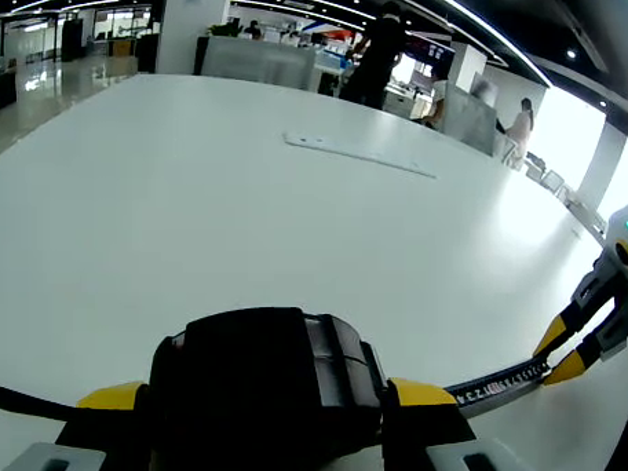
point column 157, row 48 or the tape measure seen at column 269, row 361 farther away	Point column 157, row 48.
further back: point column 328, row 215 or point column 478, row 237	Point column 478, row 237.
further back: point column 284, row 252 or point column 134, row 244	Point column 284, row 252.
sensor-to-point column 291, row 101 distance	70.6 centimeters.
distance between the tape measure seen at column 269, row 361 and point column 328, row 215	23.1 centimeters.
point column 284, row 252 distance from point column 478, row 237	29.3 centimeters.
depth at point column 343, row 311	19.8 centimeters.
